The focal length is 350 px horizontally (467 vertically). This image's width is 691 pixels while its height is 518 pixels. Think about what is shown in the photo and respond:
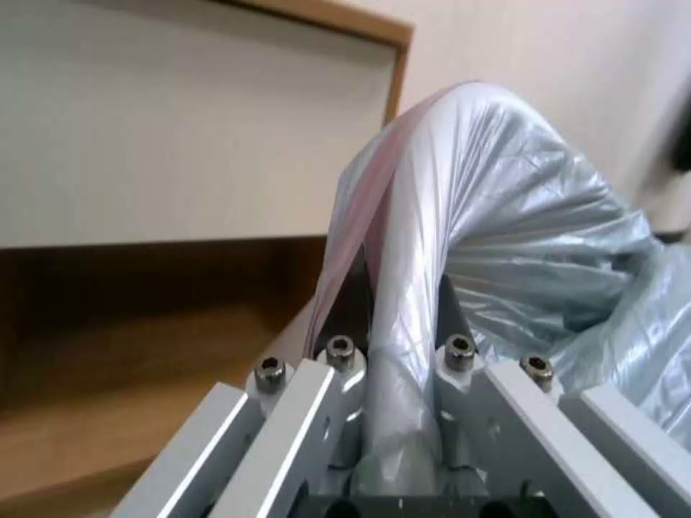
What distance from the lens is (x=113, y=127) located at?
239 mm

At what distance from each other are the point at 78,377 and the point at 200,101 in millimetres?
374

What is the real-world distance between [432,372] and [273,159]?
23.2 cm

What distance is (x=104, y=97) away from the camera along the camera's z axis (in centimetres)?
23.0

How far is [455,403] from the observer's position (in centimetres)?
9.3

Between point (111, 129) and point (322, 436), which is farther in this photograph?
point (111, 129)

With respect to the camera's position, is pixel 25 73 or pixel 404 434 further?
pixel 25 73

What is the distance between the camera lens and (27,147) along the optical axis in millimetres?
224

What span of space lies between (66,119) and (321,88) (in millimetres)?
176

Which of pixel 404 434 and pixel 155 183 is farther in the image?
pixel 155 183

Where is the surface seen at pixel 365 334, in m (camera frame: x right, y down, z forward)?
(0.006, 0.018, 0.109)

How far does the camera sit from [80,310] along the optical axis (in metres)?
0.53

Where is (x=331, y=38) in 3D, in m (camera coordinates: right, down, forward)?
(-0.012, -0.128, 0.272)

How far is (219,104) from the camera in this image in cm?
26.1

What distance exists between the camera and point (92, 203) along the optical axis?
252 millimetres

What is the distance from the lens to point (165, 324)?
1.813ft

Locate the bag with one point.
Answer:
[504, 238]

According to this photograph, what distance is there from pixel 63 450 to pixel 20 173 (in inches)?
10.76
